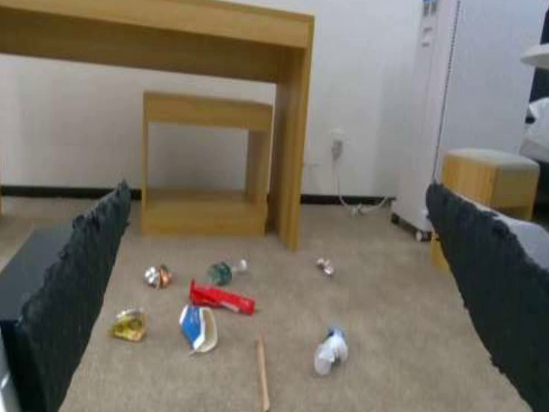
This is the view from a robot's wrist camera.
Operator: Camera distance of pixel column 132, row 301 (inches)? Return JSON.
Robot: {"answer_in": 43.7}
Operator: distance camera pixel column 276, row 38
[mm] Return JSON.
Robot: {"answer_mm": 1449}
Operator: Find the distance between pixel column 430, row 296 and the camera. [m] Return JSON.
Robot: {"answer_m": 1.411}
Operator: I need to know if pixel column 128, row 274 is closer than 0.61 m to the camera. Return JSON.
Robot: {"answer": false}
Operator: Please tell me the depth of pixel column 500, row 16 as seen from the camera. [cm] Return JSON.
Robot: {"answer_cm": 178.7}
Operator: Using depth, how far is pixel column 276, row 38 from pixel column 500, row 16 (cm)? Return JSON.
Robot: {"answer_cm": 114.9}
